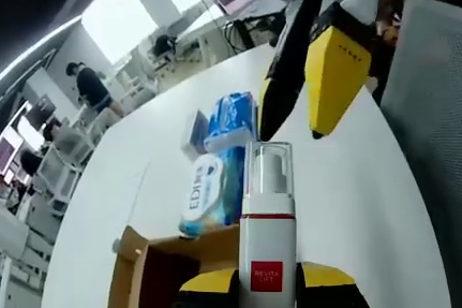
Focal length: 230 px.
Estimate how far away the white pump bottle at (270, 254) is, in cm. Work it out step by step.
True size ≈ 2.6 cm
Opposite edges: (240, 254), (295, 254)
Size in pixels = 295 - 240 = 55 px
Depth = focal length × true size / size in pixels = 230 × 2.6 / 55 = 10.9 cm
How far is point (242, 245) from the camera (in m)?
0.10
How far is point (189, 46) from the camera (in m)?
3.79
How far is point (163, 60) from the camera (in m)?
3.90
